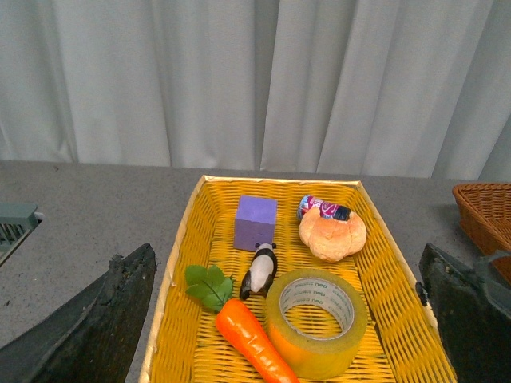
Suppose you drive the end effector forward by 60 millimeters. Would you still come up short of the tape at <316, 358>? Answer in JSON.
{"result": true}
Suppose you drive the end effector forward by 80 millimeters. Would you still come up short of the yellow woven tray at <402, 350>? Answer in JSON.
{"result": true}
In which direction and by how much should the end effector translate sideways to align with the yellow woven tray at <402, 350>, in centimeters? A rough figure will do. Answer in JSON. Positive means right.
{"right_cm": 15}
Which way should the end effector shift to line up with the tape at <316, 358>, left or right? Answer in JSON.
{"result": "right"}
